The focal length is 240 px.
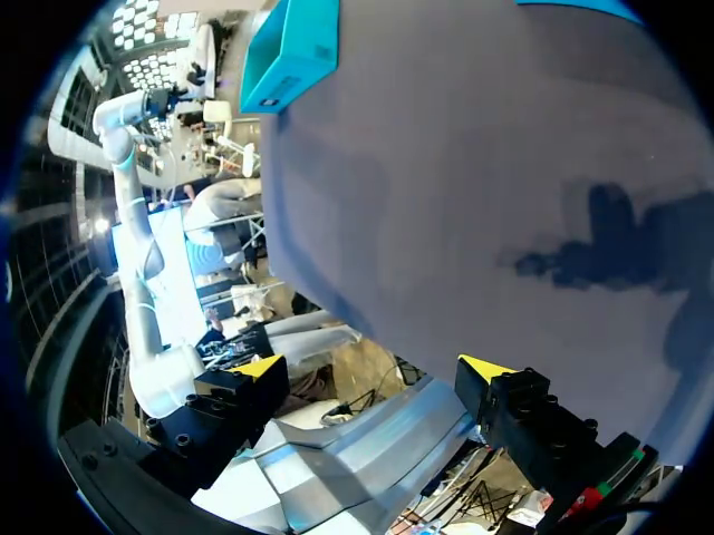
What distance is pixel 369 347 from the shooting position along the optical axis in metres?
2.038

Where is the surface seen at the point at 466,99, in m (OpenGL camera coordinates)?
(0.126, 0.234, -0.232)

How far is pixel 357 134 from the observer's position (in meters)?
0.397

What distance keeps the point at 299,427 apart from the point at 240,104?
3.143m

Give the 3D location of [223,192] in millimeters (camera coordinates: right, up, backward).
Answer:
(-1585, 869, -2022)

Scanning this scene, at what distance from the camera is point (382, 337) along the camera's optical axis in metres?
0.505

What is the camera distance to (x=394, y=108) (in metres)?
0.319

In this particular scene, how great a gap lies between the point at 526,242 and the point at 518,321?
0.108 m

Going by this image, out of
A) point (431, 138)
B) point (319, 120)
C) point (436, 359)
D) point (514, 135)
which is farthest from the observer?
point (319, 120)

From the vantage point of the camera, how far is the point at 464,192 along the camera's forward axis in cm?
28.5

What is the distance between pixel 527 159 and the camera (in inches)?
8.19

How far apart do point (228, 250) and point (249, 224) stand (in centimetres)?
41.6

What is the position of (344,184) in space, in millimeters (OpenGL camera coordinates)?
(-60, 189, -468)

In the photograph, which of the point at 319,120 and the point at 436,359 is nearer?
the point at 436,359

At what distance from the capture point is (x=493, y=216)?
265mm

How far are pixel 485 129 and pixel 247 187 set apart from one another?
8.438 ft

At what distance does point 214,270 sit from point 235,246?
830mm

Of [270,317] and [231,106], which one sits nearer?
[231,106]

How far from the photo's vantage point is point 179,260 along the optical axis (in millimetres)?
1321

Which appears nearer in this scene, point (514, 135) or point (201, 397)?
point (201, 397)

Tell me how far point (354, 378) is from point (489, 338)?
242.5cm

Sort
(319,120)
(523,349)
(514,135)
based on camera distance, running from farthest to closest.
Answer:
(319,120) → (523,349) → (514,135)

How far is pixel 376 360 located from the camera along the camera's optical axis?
2019mm
